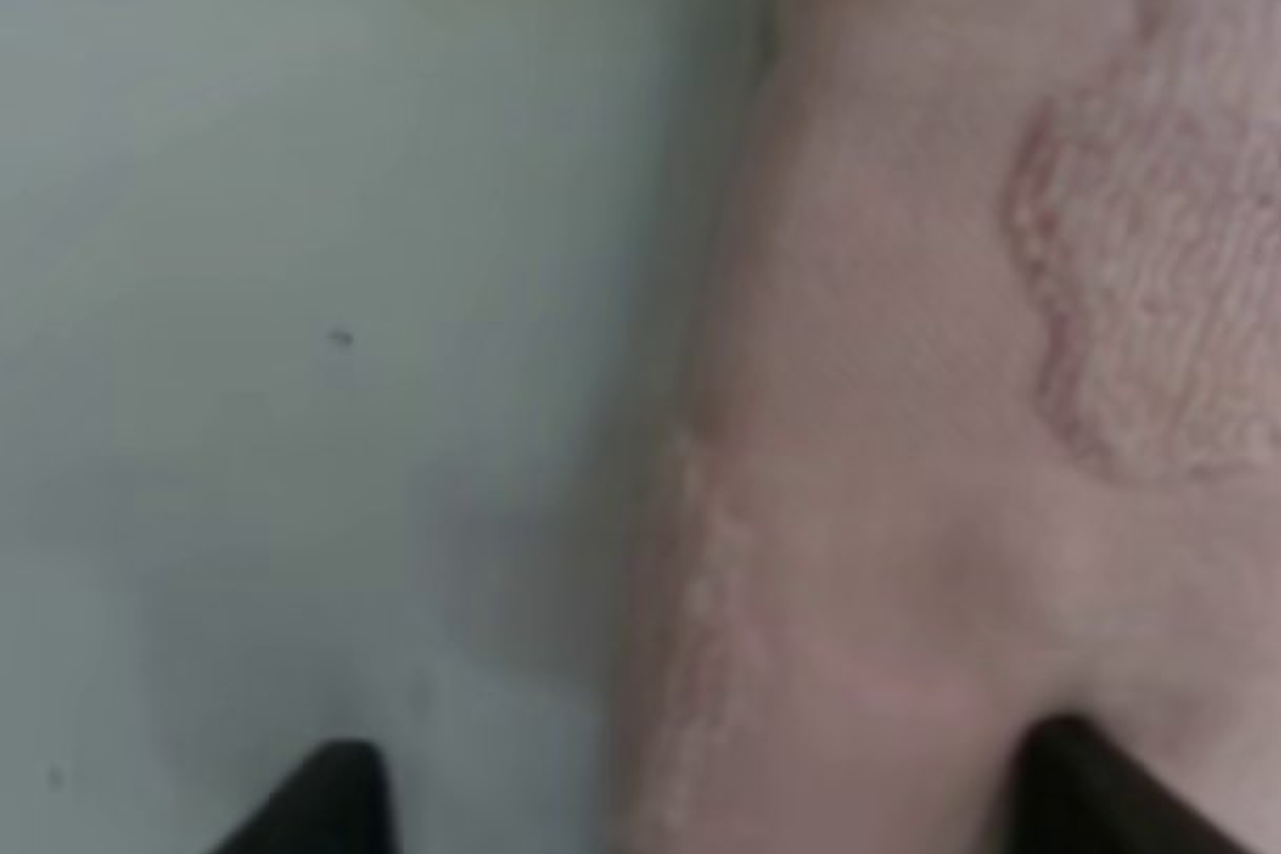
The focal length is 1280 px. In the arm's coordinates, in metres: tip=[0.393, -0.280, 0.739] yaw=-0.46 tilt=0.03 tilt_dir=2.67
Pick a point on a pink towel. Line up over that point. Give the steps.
Pink towel: pixel (1012, 442)
Where the gripper would land: (706, 746)
Offset right in the image ≈ 0.023 m
Offset up in the image ≈ 0.035 m
Image right, in the arm's axes = (cos(yaw), sin(yaw)) = (cos(-0.46), sin(-0.46)) = (0.896, -0.444)
Image up, in the arm's axes = (-sin(yaw), cos(yaw)) = (0.444, 0.896)
Move = offset right · image right + offset up · image up = 0.023 · (0.896, -0.444) + 0.035 · (0.444, 0.896) = (0.036, 0.021) m
New position = tip + move = (0.393, -0.280) + (0.036, 0.021) = (0.429, -0.259) m
Distance to move = √(0.036² + 0.021²) = 0.042 m
Lined up already (within 0.02 m)? 0.042 ≥ 0.02, so no
